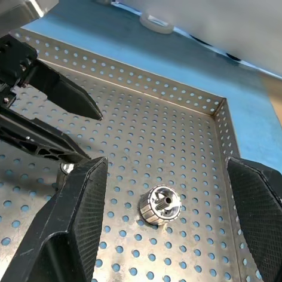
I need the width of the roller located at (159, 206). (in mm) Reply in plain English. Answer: Side to side, the width of the roller located at (159, 206) is about 41 mm.
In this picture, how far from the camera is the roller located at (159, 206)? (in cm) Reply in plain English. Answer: From the lens, the roller located at (159, 206) is about 22 cm away.
